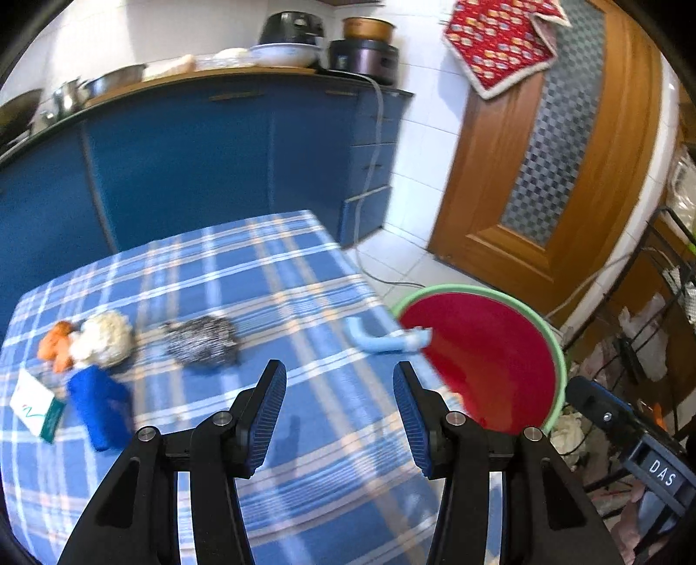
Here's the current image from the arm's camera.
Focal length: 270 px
Q: Check if the point at (467, 194) is closer to camera than the point at (564, 383). Answer yes or no.
A: No
Q: Could you work out the distance between the point at (373, 176) and the point at (118, 327) (centimetres)?
A: 118.3
Q: Depth to the point at (471, 130), please. In centimetres, please.
A: 86.8
Q: Guess how far the point at (505, 234) is from the lens. In centimetres, please.
A: 103.5
